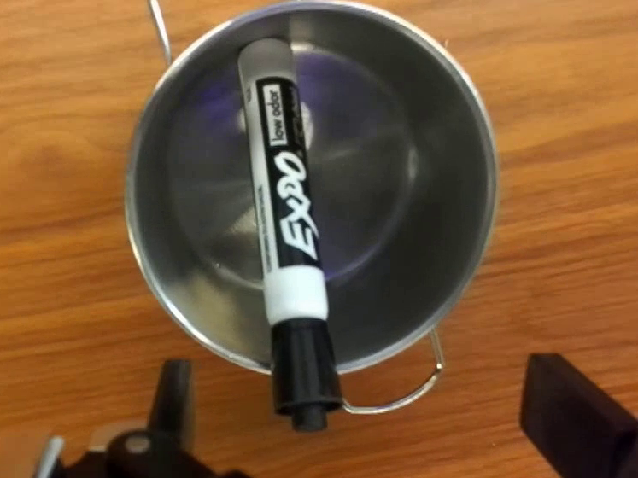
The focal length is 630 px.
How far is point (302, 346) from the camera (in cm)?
17.5
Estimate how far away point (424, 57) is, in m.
0.158
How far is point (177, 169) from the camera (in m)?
0.213
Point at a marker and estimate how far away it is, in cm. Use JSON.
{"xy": [297, 306], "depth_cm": 18.1}
